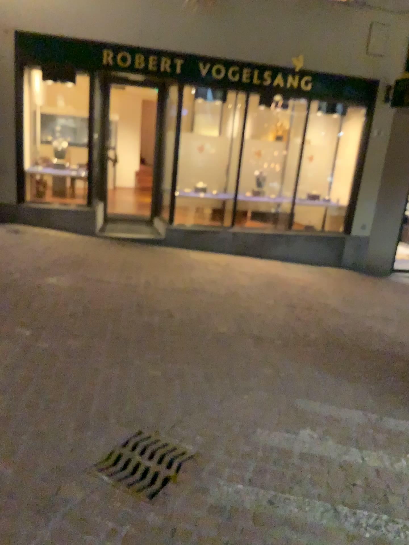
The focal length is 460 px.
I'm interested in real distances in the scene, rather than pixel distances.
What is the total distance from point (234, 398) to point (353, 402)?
3.29 feet

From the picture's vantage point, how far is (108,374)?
3223 mm

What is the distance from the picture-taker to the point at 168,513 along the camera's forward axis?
1993 millimetres

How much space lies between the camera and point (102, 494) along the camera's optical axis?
6.76 feet

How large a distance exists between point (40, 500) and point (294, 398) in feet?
6.57

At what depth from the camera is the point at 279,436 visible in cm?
280

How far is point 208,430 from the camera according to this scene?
9.04 feet

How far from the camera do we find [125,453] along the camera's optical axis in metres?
2.39

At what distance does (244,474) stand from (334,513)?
46 centimetres

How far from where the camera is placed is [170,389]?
3.19 meters

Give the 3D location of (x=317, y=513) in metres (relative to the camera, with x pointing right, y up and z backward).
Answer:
(0.53, -1.14, -2.12)

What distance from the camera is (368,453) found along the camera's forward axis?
2.76m

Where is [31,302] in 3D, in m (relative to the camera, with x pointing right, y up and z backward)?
(-1.65, -0.34, -4.39)

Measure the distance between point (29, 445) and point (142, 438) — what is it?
0.60 metres

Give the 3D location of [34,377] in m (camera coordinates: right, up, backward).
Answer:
(-1.11, -0.72, -2.99)

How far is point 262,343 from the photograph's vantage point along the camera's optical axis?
4.50 meters
